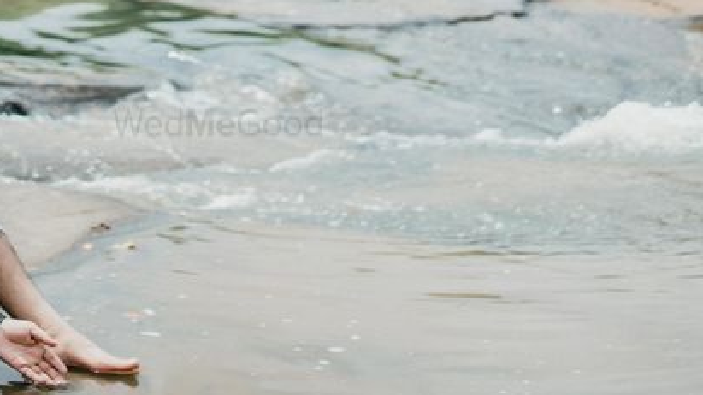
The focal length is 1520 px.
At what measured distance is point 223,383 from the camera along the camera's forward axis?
11.9ft

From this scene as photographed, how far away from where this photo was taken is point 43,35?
7.83 m

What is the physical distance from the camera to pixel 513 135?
270 inches

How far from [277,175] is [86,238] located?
1.28 m

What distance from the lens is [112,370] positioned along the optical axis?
3.63 metres

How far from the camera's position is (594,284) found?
14.9 feet

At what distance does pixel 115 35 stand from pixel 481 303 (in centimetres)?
408

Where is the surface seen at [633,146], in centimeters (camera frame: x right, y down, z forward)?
(120, -22, 663)

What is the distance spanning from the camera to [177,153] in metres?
6.07

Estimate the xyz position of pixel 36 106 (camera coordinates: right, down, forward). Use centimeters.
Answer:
(-138, -40, 658)

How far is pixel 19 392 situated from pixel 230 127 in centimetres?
313

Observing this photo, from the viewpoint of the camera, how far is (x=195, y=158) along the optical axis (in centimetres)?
602

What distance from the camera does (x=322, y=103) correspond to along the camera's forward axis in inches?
275

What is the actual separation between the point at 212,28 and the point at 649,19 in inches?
116

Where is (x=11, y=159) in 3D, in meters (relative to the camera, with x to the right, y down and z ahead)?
(-1.32, -0.14, 5.84)

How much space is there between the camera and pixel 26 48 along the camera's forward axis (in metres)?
7.51
